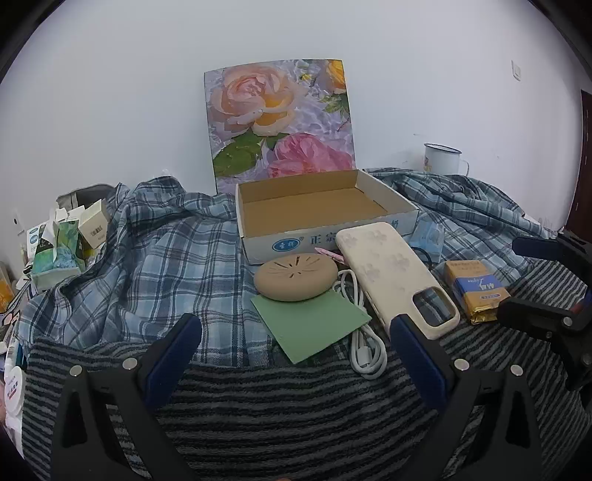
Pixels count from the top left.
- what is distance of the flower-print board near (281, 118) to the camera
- The camera is 39.8 centimetres from the flower-print board near (281, 118).
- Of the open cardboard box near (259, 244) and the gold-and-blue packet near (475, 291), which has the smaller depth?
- Going with the gold-and-blue packet.
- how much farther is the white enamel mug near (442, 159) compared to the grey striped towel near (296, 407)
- About 32.1 centimetres.
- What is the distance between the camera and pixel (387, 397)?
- Looks like 11.3 centimetres.
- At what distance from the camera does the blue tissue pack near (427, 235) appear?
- Somewhere near 23.9 centimetres.
